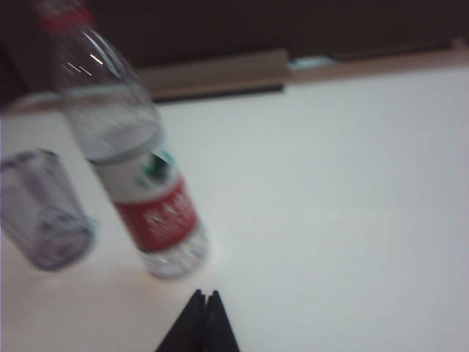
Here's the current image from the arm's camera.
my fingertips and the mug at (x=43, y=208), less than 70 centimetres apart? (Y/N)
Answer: Y.
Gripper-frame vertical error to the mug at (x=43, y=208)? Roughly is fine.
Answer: Down: 12 centimetres.
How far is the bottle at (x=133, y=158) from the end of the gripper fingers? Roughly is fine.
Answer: About 17 centimetres.
